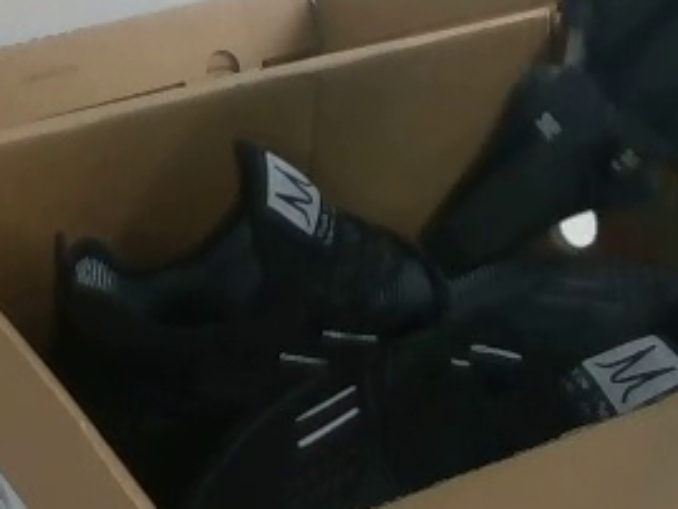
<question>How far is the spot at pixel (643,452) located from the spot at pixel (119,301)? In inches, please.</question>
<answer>About 7.2 in apart.</answer>
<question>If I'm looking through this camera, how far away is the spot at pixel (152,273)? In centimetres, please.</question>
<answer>Estimated at 57.5 cm.</answer>
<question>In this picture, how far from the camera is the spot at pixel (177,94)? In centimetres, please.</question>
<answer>Maybe 59.0 cm.</answer>
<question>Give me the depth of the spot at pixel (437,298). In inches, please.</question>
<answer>Somewhere near 23.8 in.</answer>
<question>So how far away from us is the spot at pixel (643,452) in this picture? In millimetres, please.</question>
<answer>That's 498 mm.</answer>
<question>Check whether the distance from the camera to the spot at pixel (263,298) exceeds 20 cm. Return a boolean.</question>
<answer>true</answer>
